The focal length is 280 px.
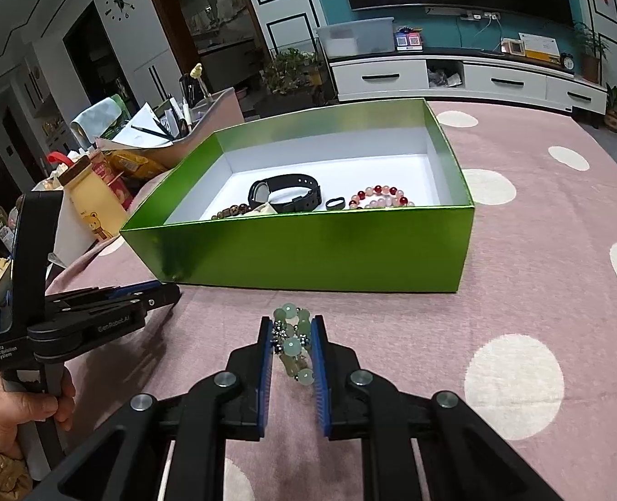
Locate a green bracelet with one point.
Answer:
(294, 341)

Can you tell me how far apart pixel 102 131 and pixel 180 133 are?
254 mm

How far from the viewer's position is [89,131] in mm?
445

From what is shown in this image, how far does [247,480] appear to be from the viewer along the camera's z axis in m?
0.118

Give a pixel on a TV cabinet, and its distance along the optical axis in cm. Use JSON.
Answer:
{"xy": [458, 76], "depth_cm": 133.8}

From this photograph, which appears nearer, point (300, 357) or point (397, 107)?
point (300, 357)

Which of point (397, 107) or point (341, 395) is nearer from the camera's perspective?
point (341, 395)

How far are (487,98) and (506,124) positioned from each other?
145.9 centimetres

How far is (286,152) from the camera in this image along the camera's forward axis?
0.349 meters

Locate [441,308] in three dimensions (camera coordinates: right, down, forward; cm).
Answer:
(8.9, 3.9, 17.1)

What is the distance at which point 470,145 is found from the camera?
307 millimetres

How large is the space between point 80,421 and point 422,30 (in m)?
2.277

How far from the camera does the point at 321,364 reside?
8.6cm

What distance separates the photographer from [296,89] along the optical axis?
5.614ft

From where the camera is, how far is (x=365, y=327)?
17.8 centimetres

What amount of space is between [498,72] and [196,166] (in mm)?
1815

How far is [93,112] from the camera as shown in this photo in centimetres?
45.2

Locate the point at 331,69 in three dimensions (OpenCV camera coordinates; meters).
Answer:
(0.158, -1.155, 1.528)

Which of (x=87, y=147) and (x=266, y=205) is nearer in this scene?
(x=266, y=205)
